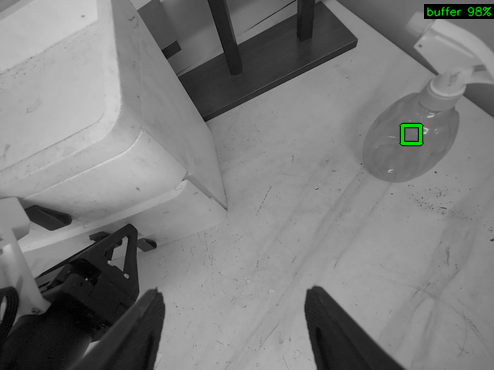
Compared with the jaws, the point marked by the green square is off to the right.
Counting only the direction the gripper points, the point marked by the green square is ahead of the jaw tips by 0.176 m.
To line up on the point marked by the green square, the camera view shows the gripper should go up.
